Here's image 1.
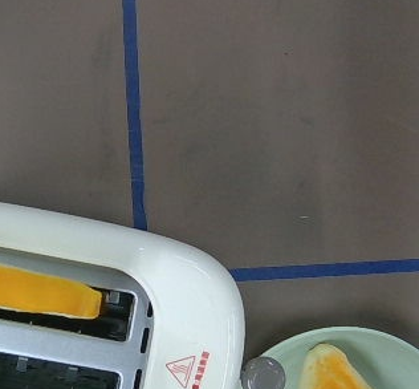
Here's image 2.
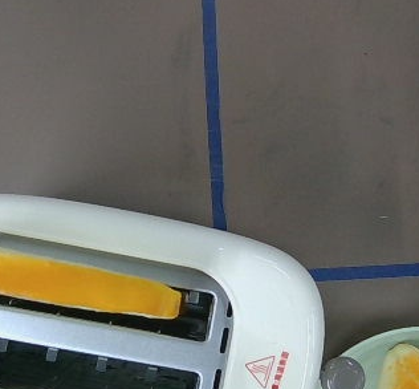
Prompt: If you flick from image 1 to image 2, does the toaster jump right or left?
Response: right

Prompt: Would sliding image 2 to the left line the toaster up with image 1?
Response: yes

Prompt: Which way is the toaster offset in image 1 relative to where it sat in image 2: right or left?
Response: left

